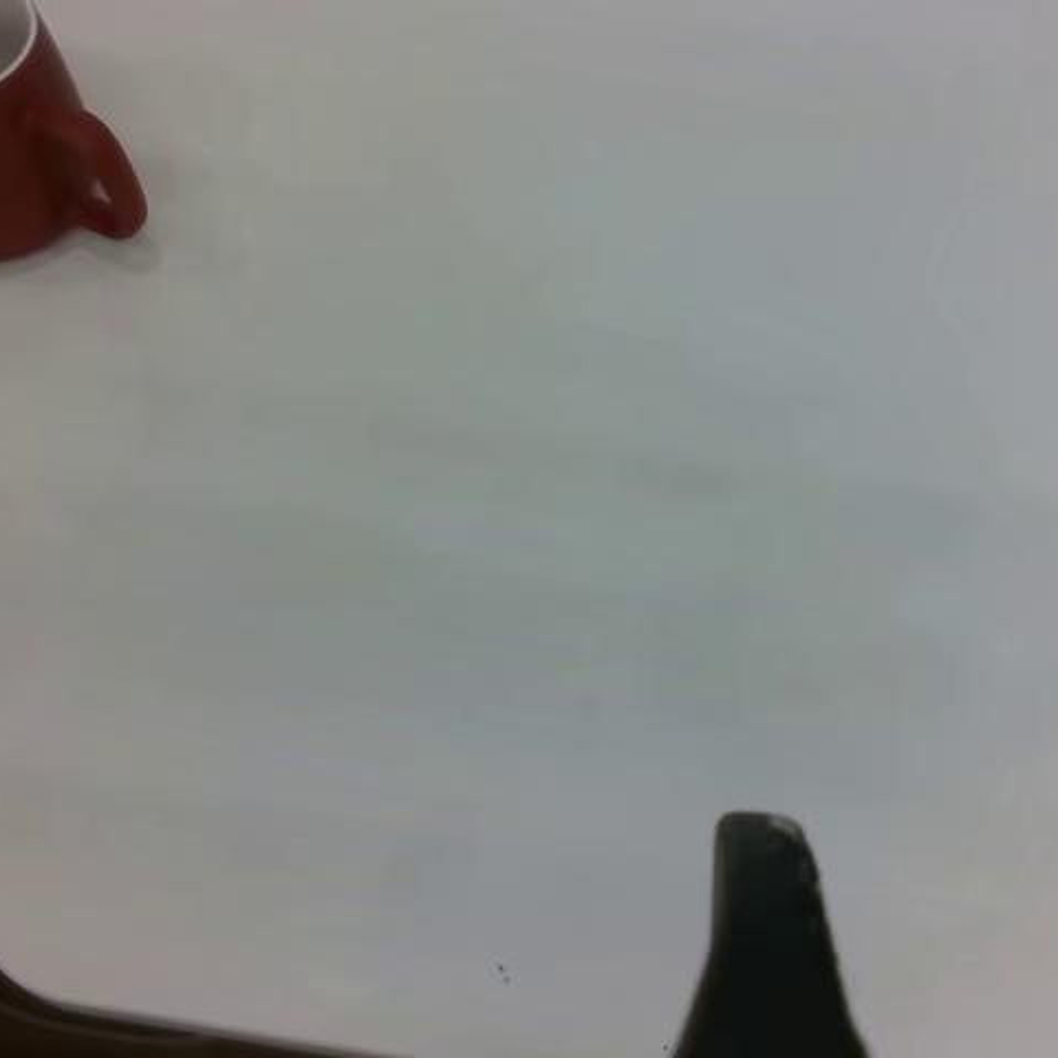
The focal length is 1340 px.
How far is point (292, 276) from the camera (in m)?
0.59
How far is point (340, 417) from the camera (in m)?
0.56
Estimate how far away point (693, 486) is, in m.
0.55
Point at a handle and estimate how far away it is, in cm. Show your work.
Location: (117, 214)
Opposite edges: (69, 108), (119, 238)
Size in the image = sqrt((119 - 69)^2 + (238 - 108)^2) = 139 px
True size: about 5.9 cm
Distance = focal length * true size / size in the image = 1340 * 5.9 / 139 = 56.9 cm
